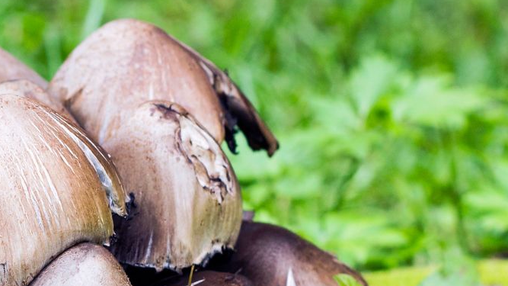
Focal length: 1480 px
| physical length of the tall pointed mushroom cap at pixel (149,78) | 2.7 inches |
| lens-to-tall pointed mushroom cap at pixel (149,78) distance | 17.7 inches |
